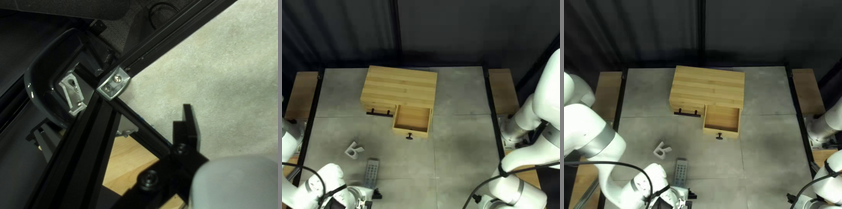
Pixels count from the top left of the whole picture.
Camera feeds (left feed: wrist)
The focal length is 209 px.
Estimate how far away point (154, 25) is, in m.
1.082
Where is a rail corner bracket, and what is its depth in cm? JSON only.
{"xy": [114, 83], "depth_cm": 22.7}
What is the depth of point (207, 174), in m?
0.075
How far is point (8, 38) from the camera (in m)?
0.646
